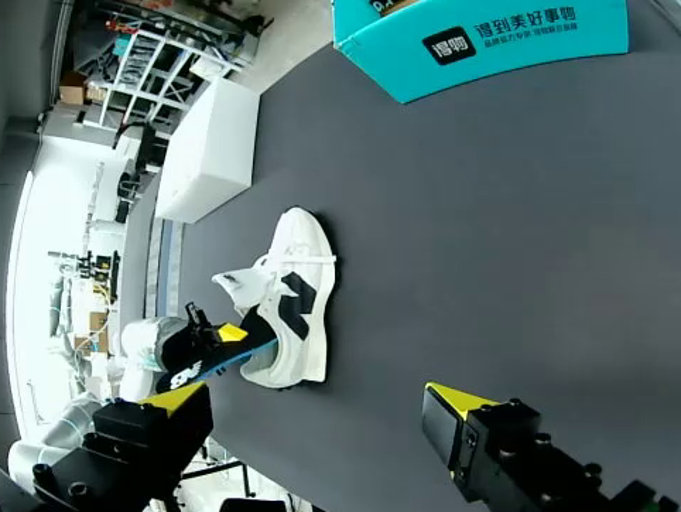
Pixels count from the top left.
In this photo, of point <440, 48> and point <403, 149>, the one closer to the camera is point <440, 48>.
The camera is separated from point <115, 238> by 336.7 centimetres.
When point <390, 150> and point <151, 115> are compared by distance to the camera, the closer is point <390, 150>.
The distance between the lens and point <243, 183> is 66.4 centimetres.
